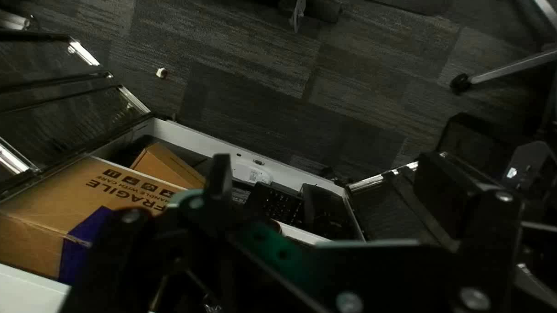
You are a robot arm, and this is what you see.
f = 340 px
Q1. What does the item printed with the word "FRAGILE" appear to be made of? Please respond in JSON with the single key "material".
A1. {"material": "cardboard"}

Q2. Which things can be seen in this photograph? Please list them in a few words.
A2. Cardboard boxes, white container, mesh panels, dark carpet, black gripper parts

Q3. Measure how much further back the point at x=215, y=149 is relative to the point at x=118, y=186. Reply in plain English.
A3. Along the viewing axis, the point at x=215, y=149 lies beyond the point at x=118, y=186 by 0.8 m.

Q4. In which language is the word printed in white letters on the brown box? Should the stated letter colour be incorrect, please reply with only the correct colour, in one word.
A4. Black

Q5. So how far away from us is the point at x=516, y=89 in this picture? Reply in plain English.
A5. The z-distance from the camera to the point at x=516, y=89 is 1.9 m.

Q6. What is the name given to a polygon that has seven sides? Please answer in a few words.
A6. A heptagon

